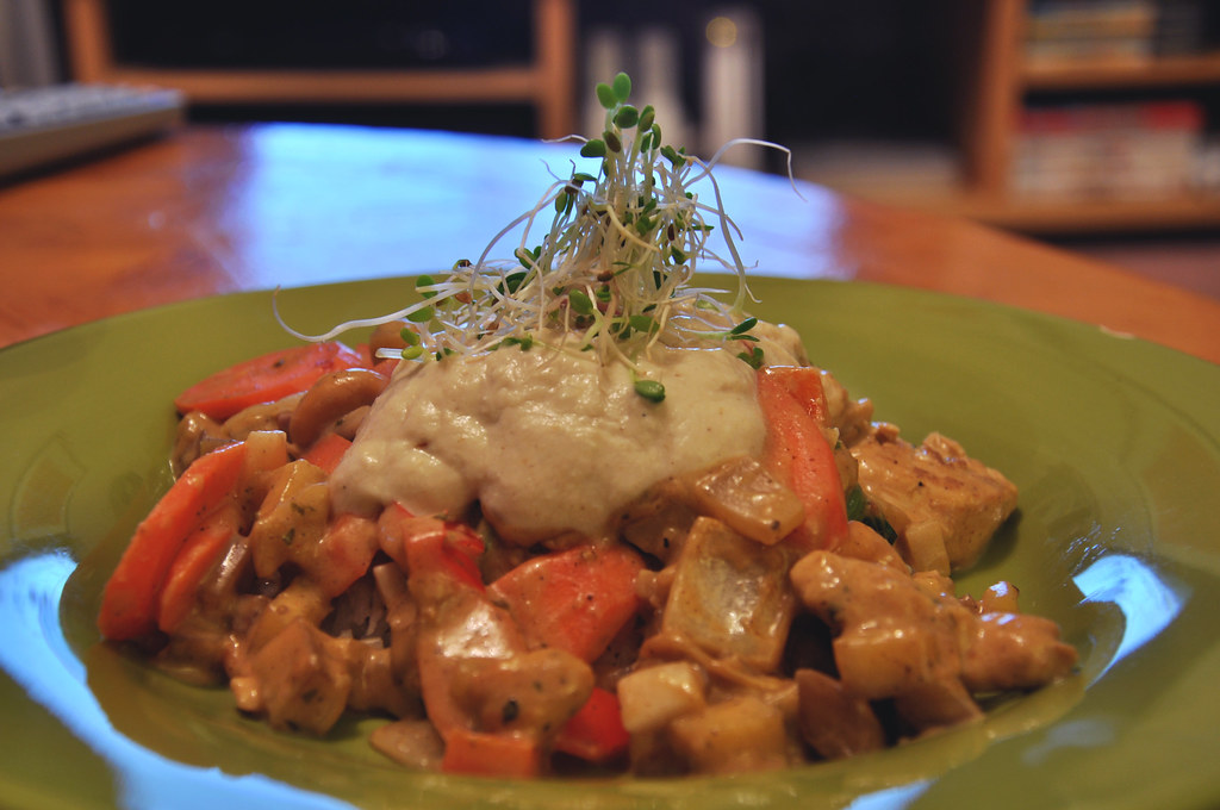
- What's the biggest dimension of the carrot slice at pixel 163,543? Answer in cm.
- Looks like 3.7 centimetres.
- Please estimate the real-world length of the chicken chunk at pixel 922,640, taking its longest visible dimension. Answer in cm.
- It measures roughly 4.1 centimetres.
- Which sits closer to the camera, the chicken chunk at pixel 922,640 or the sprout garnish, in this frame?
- The chicken chunk is nearer.
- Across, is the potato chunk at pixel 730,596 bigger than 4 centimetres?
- No.
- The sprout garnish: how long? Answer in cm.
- Maybe 9.2 centimetres.
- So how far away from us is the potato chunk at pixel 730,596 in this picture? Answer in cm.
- I'd say 26.3 centimetres.
